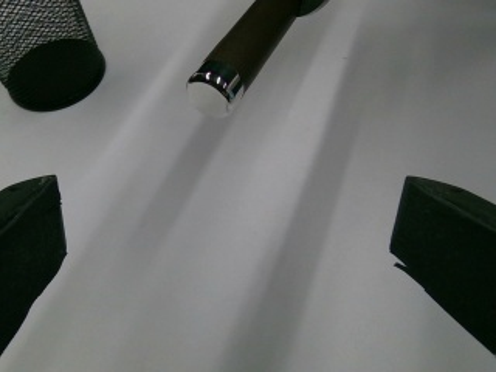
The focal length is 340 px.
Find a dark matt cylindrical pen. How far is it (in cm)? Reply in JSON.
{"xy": [219, 82], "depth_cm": 11.3}
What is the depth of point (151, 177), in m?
0.23
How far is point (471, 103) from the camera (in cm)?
23.3
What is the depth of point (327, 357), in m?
0.16
